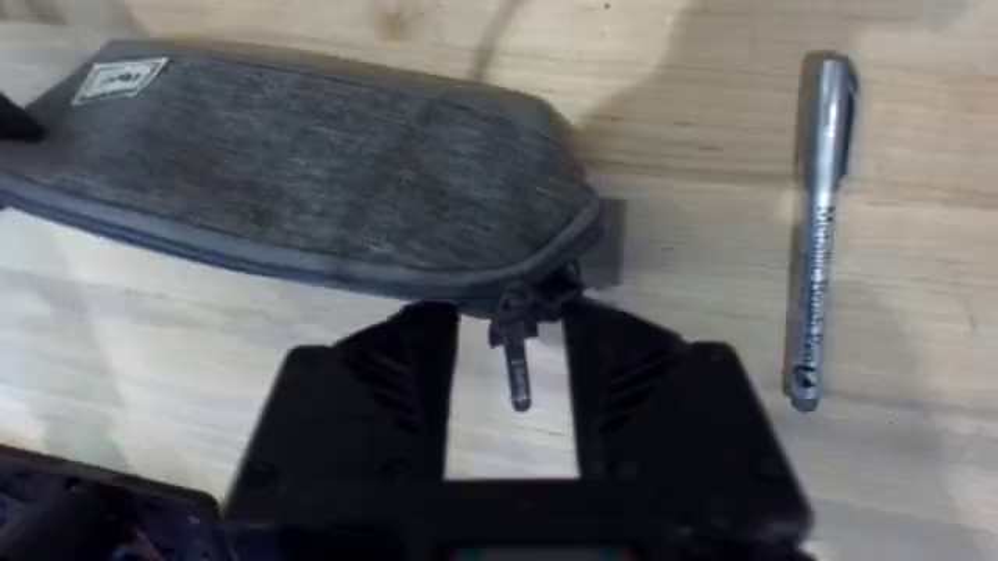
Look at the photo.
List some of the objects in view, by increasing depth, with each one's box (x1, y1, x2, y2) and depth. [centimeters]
- gray fabric pencil case: [0, 42, 600, 376]; 18.3 cm
- silver marker pen: [787, 51, 858, 411]; 19.0 cm

